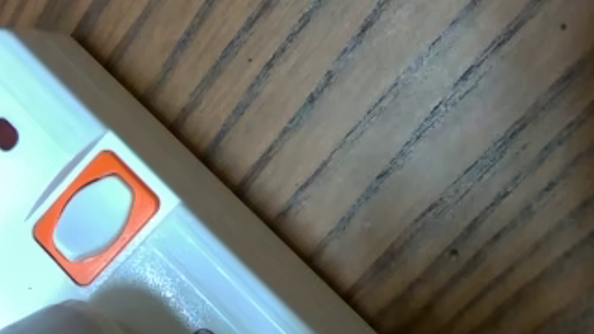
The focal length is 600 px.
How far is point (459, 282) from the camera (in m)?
0.111
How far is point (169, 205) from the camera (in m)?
0.106
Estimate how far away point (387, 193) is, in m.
0.113
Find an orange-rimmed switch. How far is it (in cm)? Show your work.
Location: (101, 212)
Opposite edges: (55, 260), (135, 174)
Size in the image = sqrt((135 - 55)**2 + (260 - 174)**2) = 117 px
Physical size ~ 2.2 cm
Depth = focal length * physical size / size in the image = 600 * 2.2 / 117 = 11.3 cm
